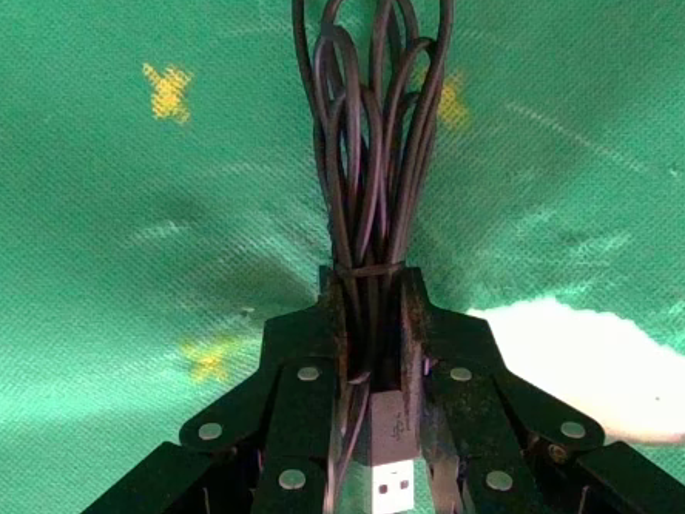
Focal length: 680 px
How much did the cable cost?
Can't tell from the photo.
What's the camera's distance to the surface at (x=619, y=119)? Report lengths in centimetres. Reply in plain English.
Around 17 centimetres.
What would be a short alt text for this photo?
Black gripper holding a bundled USB cable over green fabric.
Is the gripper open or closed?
Mostly closed, gripping something.
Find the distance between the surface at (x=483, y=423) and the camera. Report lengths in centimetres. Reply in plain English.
I'd estimate 10 centimetres.
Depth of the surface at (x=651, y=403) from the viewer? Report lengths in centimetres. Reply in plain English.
It's roughly 18 centimetres from the lens.
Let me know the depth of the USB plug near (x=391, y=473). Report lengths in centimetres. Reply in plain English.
About 15 centimetres from the camera.
